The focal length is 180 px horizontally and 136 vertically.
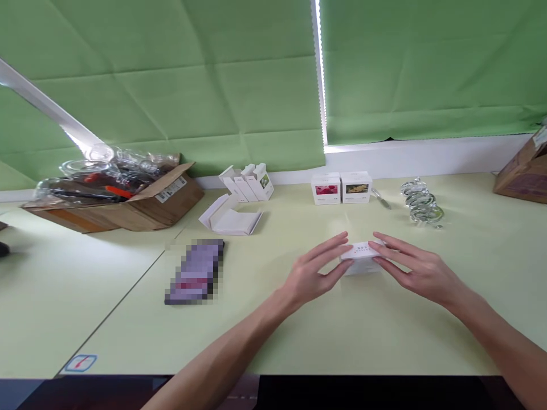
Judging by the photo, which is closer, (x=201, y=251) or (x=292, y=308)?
(x=292, y=308)

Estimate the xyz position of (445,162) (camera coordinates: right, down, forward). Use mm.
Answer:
(550, -185, 468)

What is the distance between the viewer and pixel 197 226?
0.591 meters

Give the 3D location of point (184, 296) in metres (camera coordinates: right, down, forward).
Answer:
(-0.163, 0.233, 0.405)

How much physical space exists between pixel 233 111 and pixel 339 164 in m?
0.346

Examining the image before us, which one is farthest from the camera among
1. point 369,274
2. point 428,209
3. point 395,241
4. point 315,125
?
point 315,125

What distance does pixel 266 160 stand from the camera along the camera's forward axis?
0.587 m

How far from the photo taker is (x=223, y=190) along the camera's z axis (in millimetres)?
726

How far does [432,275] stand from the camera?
19.0 cm

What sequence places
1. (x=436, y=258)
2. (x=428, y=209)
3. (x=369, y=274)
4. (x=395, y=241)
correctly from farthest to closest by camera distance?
(x=428, y=209) > (x=369, y=274) > (x=395, y=241) > (x=436, y=258)

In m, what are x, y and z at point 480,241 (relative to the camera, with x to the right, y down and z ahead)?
(0.487, 0.116, 0.325)

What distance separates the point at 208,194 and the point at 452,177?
858 mm

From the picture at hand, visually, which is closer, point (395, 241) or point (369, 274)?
point (395, 241)

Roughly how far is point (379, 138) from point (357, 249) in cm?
53.0

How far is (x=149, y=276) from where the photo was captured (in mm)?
487

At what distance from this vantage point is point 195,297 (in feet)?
1.344

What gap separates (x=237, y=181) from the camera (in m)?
0.557

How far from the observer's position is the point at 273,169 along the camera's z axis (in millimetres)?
602

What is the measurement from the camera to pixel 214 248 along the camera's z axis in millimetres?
500

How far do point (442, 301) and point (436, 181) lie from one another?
51.0cm

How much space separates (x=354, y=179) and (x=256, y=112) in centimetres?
35.2

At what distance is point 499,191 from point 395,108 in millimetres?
451
